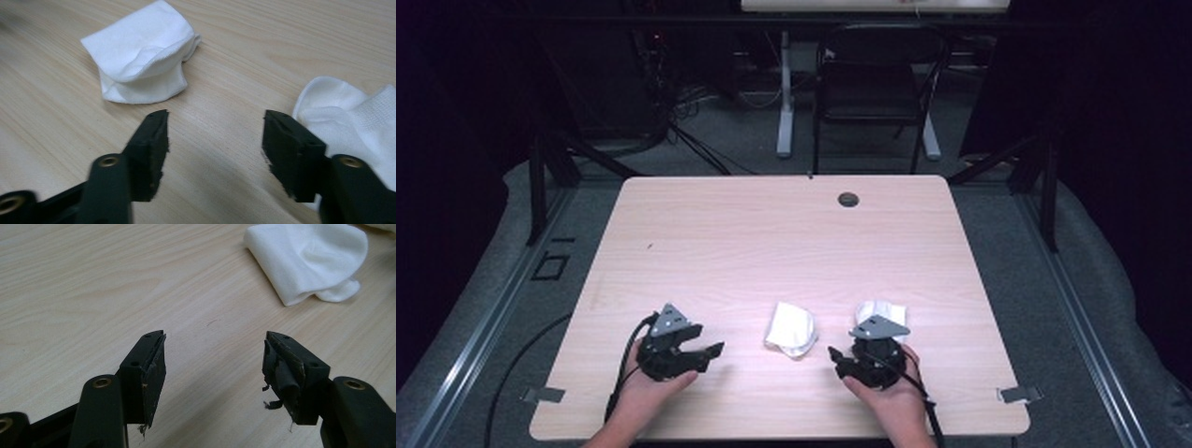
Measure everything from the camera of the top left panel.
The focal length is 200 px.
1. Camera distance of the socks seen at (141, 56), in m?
Somewhere near 0.150m.
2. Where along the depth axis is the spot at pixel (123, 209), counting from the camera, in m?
0.049m or so.
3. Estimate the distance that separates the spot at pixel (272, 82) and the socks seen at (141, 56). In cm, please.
roughly 10.4cm
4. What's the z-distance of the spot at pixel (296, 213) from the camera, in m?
The depth is 0.115m.
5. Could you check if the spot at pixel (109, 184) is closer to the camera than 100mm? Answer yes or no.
Yes.
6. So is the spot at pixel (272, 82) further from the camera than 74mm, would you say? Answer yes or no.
Yes.
